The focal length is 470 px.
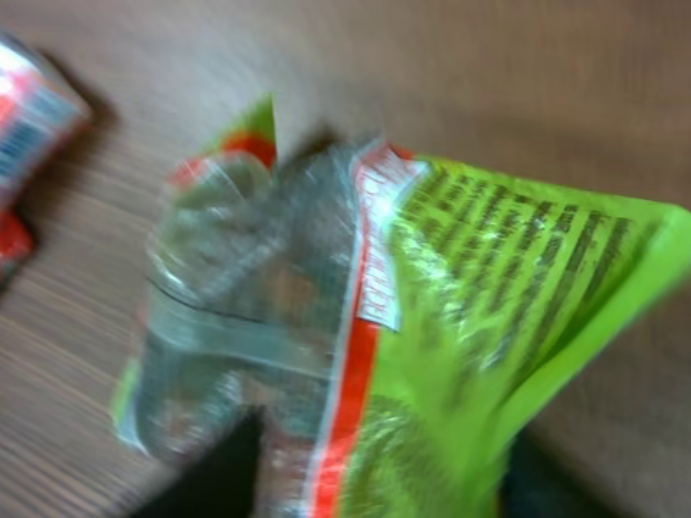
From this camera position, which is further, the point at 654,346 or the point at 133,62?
the point at 133,62

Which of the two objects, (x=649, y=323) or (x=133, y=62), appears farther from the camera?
(x=133, y=62)

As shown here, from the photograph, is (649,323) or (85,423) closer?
(649,323)

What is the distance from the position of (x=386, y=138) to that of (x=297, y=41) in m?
0.052

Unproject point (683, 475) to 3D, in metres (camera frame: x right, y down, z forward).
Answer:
(0.095, 0.061, 0.123)

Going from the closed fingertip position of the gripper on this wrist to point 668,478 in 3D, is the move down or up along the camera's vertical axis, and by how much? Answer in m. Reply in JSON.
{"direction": "down", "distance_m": 0.028}

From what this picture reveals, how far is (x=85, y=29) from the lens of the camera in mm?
208

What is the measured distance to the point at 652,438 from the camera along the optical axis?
126 millimetres

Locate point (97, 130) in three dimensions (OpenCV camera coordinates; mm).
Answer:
(-104, -54, 202)

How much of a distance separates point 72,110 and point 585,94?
19.4cm

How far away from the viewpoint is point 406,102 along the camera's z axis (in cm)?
15.7

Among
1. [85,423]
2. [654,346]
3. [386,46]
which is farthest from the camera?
[85,423]

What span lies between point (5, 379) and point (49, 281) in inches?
1.90

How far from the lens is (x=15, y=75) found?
18.2 centimetres

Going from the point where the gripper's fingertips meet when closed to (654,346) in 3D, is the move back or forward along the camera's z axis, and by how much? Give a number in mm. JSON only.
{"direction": "forward", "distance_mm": 33}

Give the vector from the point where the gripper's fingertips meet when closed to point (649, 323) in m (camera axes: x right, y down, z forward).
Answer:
(0.081, -0.016, 0.034)

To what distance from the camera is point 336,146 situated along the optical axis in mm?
165

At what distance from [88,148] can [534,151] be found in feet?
0.585

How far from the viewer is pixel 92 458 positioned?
19.3cm

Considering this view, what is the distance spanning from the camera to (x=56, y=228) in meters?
0.207

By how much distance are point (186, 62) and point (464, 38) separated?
10.9 cm

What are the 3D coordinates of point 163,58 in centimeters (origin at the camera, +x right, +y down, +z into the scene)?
(-7.3, -8.1, 19.3)

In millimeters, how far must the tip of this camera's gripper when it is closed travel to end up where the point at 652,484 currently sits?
92

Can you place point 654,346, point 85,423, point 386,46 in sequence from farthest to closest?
point 85,423, point 386,46, point 654,346

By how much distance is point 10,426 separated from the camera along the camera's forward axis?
0.209 metres

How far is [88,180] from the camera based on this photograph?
0.202m
